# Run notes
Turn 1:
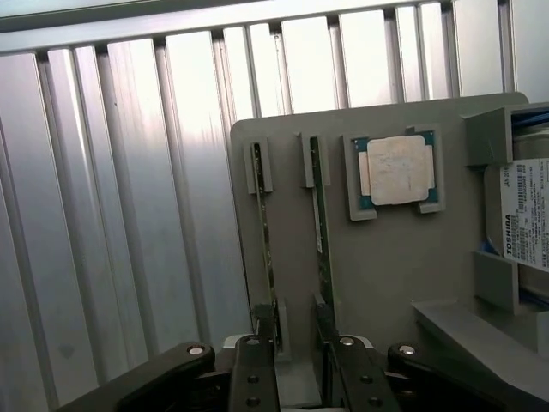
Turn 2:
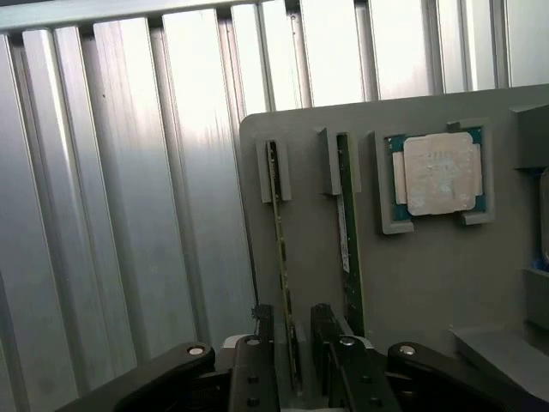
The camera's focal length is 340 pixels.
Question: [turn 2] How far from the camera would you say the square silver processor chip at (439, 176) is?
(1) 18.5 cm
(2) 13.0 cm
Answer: (1) 18.5 cm

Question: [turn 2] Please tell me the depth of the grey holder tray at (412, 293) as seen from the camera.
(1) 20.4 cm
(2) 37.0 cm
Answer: (1) 20.4 cm

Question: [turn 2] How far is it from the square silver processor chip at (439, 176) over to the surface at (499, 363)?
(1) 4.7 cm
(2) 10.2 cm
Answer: (2) 10.2 cm

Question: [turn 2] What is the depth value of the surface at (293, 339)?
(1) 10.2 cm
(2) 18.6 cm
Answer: (2) 18.6 cm

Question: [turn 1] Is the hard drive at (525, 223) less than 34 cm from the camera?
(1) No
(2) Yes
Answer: (2) Yes

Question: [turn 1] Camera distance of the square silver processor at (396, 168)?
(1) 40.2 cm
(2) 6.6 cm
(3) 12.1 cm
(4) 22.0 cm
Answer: (4) 22.0 cm

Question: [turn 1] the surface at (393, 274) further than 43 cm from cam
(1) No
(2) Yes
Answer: (1) No

